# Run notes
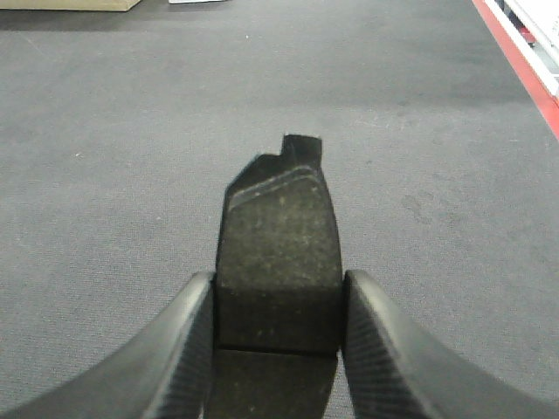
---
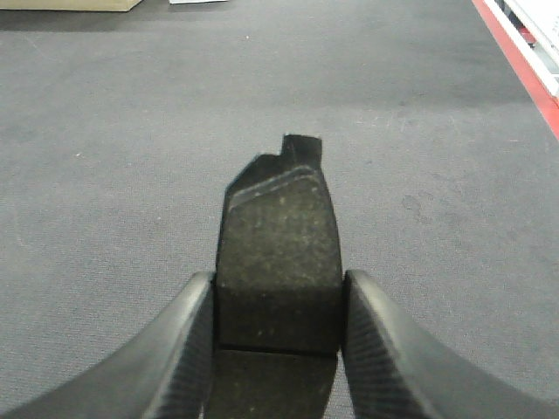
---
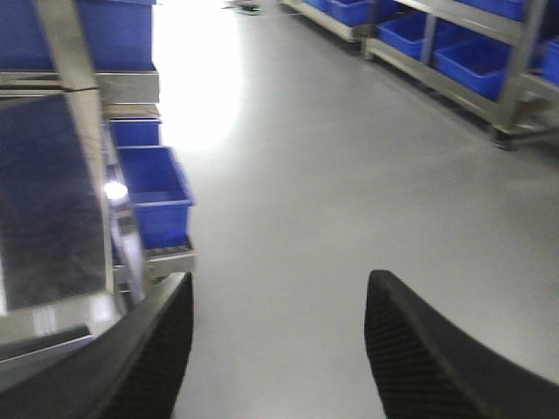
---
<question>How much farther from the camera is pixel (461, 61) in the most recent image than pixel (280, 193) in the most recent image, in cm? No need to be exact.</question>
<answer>65</answer>
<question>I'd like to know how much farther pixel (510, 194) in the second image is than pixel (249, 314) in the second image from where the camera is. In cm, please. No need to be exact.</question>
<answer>35</answer>
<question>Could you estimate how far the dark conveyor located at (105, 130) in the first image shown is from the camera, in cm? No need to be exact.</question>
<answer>60</answer>
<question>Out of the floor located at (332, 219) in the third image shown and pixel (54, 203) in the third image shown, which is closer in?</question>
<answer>pixel (54, 203) in the third image shown</answer>
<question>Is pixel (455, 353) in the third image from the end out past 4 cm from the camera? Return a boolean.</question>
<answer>True</answer>
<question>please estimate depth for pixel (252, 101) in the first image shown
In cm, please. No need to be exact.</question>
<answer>65</answer>
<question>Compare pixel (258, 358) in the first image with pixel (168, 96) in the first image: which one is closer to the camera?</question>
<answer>pixel (258, 358) in the first image</answer>
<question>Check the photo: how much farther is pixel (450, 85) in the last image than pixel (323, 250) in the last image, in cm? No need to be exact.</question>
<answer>88</answer>
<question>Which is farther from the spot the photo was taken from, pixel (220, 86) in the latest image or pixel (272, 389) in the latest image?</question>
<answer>pixel (220, 86) in the latest image</answer>
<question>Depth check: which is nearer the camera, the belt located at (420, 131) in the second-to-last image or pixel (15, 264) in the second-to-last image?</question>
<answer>pixel (15, 264) in the second-to-last image</answer>
